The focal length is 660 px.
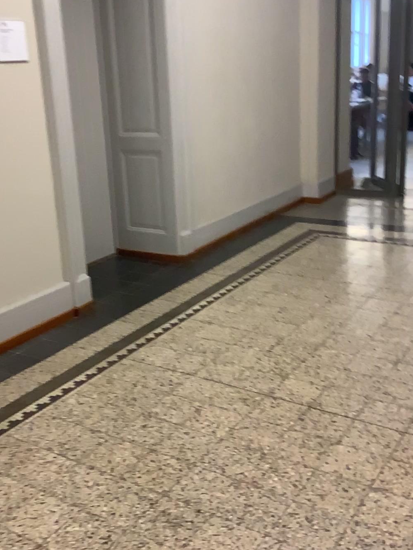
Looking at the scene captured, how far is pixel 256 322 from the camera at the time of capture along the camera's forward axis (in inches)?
150

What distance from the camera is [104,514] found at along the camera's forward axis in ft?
7.45

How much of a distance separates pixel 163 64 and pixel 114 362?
2.32 metres

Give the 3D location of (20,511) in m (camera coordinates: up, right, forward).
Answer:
(-0.81, -0.64, 2.29)

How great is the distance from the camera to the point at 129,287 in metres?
4.45

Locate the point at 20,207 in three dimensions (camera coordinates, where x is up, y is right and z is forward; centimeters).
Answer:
(38, -104, 366)

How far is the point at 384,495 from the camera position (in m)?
2.31

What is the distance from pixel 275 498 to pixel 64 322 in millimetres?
2008

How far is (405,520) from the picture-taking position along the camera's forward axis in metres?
2.19

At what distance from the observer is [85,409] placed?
9.66 ft

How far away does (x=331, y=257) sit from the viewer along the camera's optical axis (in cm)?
487

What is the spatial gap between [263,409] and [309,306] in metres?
1.23

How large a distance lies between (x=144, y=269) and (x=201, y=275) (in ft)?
1.56

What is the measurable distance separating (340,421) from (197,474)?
2.18 ft

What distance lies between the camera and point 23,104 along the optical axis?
3.56 meters

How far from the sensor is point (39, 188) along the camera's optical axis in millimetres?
3769

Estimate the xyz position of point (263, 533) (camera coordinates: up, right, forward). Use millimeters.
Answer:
(-820, 179, 2164)
